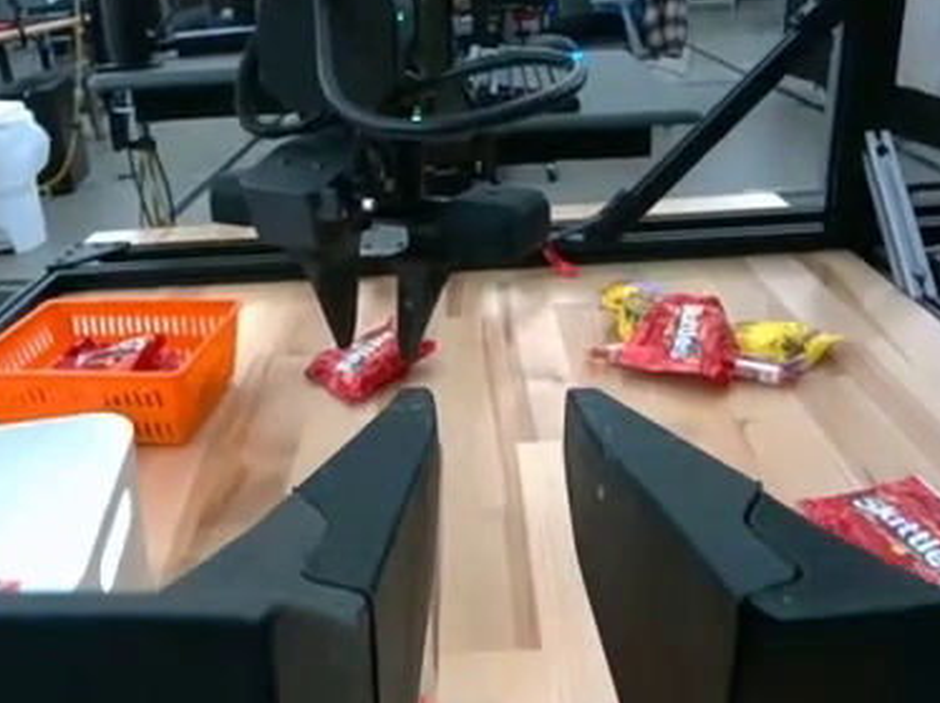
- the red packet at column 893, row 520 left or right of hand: right
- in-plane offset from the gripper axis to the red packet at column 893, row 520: right by 213 mm; down by 186 mm
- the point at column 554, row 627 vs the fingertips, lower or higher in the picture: lower
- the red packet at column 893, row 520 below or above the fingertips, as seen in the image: below
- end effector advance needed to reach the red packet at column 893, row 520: 231 mm
